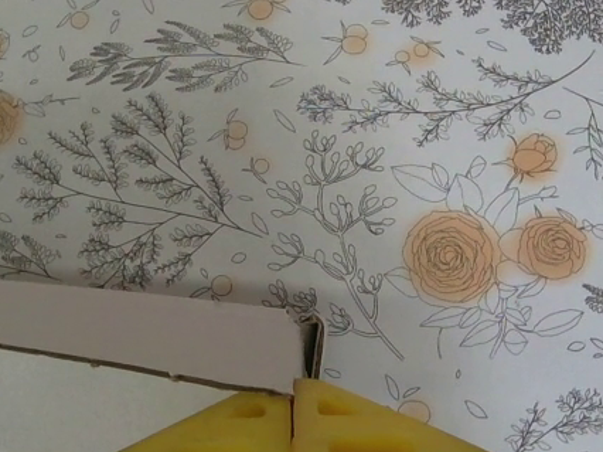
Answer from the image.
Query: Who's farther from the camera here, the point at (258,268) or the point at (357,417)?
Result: point at (258,268)
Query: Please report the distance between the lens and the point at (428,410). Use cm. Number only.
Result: 22.5
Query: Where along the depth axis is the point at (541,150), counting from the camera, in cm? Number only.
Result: 23.7
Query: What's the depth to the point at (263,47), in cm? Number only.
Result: 25.3
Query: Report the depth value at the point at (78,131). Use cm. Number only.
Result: 25.4
